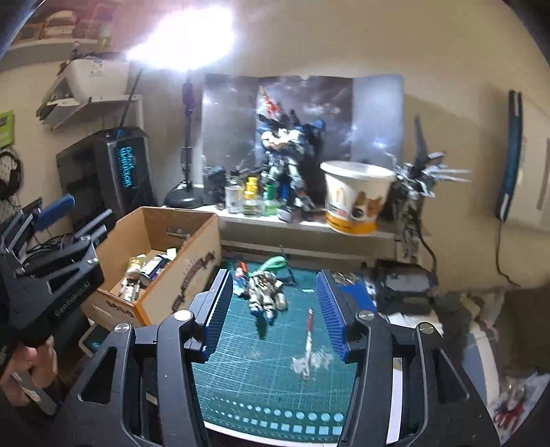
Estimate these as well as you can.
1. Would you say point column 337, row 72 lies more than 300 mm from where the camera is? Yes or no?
yes
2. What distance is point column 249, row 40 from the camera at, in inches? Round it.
19 in
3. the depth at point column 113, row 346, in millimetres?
50 mm
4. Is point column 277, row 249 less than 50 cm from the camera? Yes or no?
no
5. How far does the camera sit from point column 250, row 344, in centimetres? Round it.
35 cm
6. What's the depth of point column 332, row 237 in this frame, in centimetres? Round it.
61 cm
